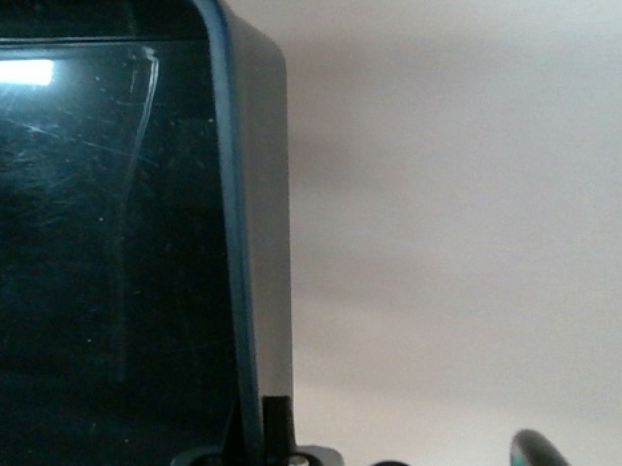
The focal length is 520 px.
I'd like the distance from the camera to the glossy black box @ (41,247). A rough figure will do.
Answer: about 0.20m
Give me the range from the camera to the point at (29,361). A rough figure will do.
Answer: about 0.22m
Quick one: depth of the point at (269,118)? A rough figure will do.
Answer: about 0.13m
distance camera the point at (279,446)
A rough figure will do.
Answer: about 0.13m
